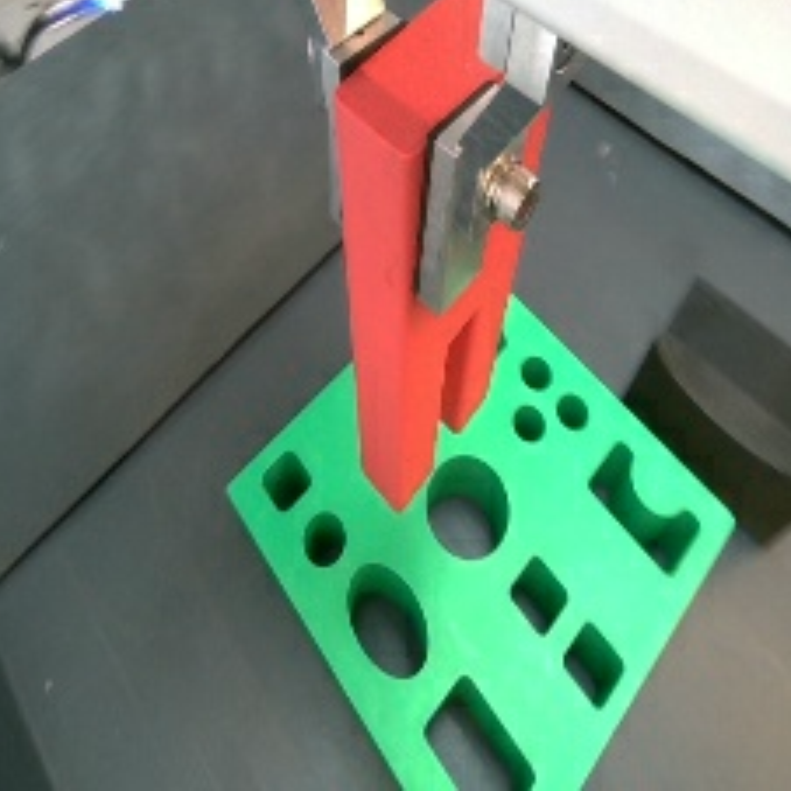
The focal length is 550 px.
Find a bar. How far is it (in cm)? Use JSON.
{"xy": [404, 264], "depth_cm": 13.7}
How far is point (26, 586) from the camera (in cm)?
38.3
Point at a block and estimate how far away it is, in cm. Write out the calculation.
Position in the image: (491, 565)
Endpoints: (345, 695), (627, 413)
Size in the image = √((627 − 345)² + (695 − 413)²) = 399 px
Physical size ≈ 23.0 cm
Distance from the camera = focal length × physical size ÷ size in the image = 550 × 23.0 ÷ 399 = 31.7 cm
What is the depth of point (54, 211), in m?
0.378
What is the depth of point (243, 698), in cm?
34.8
